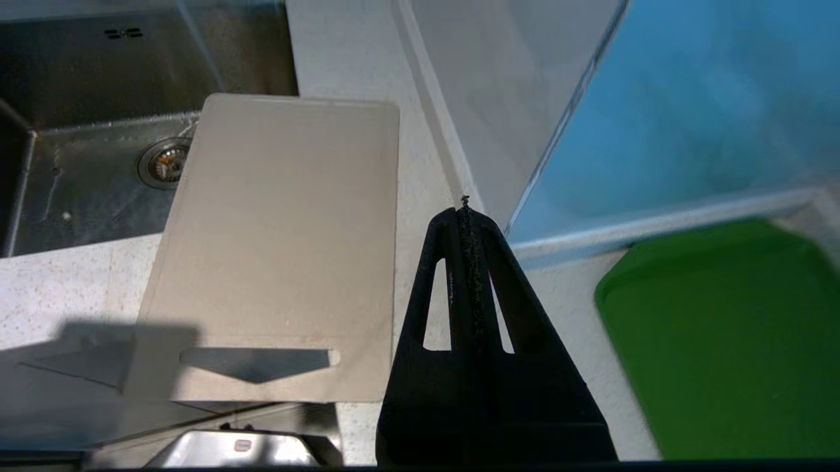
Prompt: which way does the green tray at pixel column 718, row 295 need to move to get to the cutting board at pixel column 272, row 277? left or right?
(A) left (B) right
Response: A

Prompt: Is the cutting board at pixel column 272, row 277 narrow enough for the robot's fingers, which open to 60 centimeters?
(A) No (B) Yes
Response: B

